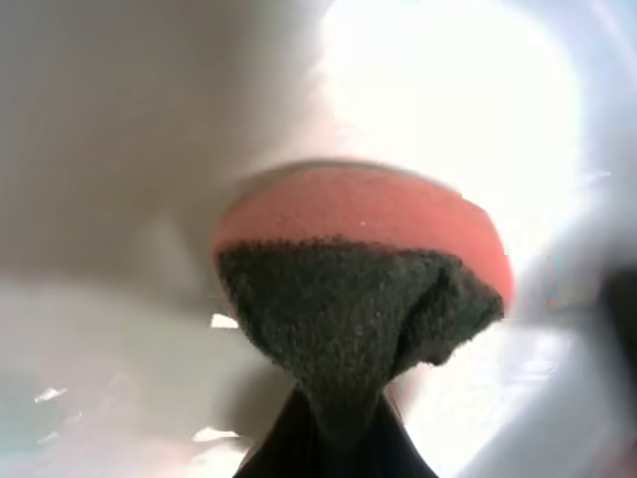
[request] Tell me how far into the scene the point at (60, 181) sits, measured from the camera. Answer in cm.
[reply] About 8.2 cm.
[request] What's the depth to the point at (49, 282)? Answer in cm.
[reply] About 9.0 cm.
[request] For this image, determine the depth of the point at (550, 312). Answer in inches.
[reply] About 4.5 in.
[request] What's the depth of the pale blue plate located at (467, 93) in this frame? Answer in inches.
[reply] About 3.4 in.
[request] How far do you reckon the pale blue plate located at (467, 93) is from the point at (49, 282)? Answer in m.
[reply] About 0.094 m.
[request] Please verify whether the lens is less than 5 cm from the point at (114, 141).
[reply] No.
